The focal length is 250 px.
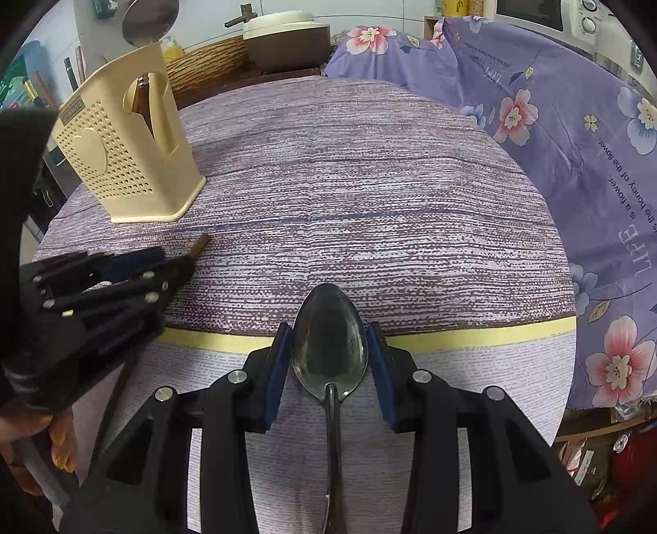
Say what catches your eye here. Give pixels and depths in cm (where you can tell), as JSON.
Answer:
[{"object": "metal spoon", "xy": [329, 341], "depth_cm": 10.8}, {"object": "pot", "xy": [283, 37]}, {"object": "floral purple sheet", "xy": [595, 164]}, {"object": "brown-handled utensil", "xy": [143, 98], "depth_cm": 11.6}, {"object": "round table", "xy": [369, 205], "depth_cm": 17.9}]

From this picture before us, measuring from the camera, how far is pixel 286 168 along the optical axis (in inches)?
8.56

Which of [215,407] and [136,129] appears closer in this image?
[215,407]

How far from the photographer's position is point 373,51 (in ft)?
1.552

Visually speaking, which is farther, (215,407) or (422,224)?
(422,224)

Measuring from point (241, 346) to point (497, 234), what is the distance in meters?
0.186

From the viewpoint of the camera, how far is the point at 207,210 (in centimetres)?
19.7

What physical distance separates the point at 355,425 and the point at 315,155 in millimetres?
222

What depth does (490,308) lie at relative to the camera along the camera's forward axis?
12.5cm

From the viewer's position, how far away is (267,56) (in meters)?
0.483

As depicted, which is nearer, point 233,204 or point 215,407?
point 215,407

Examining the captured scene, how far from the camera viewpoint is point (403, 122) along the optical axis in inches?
10.28

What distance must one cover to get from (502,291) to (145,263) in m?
0.240

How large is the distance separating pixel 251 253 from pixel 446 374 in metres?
0.140

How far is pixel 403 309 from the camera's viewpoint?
0.131m

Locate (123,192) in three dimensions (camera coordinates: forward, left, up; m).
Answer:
(0.172, 0.194, 0.069)

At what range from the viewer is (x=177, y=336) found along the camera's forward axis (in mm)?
134

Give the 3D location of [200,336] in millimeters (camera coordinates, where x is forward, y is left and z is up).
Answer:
(133, 78, -43)
